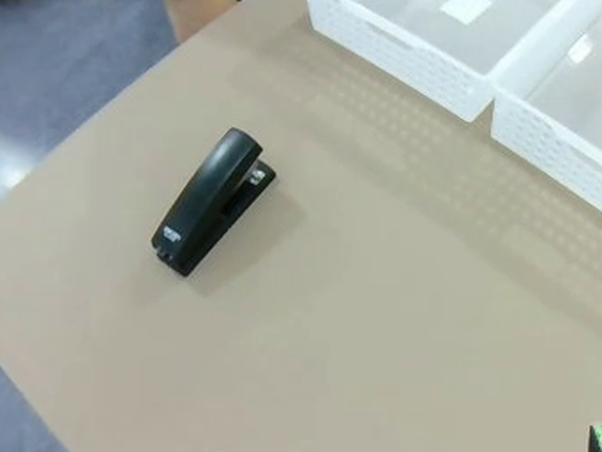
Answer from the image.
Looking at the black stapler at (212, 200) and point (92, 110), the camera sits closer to the black stapler at (212, 200).
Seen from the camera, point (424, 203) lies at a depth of 20.9 inches.
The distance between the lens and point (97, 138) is 23.3 inches.
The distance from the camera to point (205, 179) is 19.4 inches.
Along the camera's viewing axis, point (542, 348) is 18.2 inches out.
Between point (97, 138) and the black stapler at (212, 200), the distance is 6.8 inches.
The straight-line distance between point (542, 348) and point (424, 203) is 6.1 inches.
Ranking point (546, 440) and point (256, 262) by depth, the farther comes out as point (256, 262).
